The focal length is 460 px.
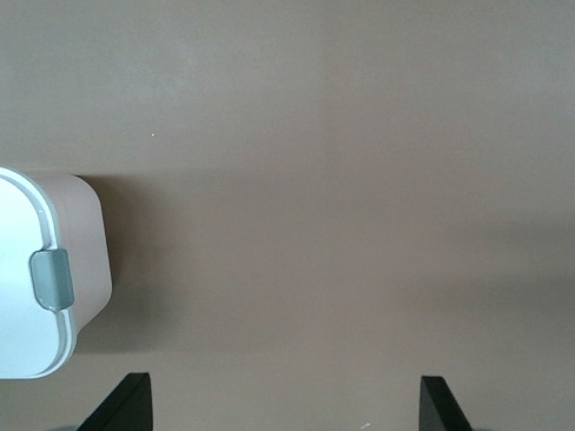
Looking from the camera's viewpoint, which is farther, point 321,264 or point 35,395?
point 35,395

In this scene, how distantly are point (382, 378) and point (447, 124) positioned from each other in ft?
1.155

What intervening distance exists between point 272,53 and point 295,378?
0.435 meters

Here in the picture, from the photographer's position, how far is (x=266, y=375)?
64.5 centimetres

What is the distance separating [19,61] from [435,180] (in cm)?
55.0

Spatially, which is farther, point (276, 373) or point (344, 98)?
point (276, 373)

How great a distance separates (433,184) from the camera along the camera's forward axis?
1.835 ft

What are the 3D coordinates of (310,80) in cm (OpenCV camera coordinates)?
(2.9, -16.4, 55.7)

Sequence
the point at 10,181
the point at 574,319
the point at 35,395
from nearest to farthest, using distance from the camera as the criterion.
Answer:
the point at 10,181 < the point at 574,319 < the point at 35,395

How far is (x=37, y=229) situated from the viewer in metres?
0.478

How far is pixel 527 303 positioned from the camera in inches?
22.44

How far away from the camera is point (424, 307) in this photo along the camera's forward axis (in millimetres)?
592

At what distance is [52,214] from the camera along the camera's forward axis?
492 millimetres

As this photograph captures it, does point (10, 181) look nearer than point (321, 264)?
Yes

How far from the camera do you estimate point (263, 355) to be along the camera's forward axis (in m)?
0.639

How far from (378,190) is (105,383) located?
19.19 inches

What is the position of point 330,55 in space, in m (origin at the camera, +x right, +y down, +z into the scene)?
(0.052, -0.192, 0.548)

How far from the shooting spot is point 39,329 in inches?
19.63

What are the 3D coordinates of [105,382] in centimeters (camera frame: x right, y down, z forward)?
(-26.7, 24.6, 68.4)

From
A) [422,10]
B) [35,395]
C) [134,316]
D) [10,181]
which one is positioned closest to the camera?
[10,181]

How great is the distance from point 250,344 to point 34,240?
302mm

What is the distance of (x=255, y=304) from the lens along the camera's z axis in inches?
24.65

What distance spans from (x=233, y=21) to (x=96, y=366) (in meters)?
0.519
